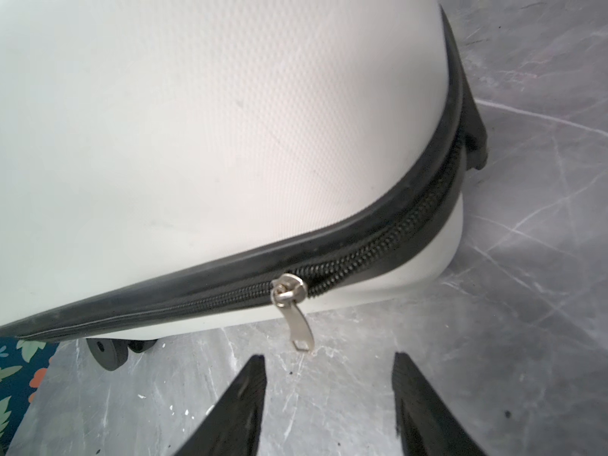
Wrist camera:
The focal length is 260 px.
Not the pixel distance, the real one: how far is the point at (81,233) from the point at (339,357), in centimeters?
About 16.0 centimeters.

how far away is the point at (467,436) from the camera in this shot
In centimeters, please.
Looks like 5.6 centimeters.

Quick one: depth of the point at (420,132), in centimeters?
Looks like 6.6 centimeters.

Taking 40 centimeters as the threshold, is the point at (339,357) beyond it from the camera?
Nope.

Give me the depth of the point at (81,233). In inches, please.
Somewhere near 4.0 inches.

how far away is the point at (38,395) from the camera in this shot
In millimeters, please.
Approximately 499 millimeters.

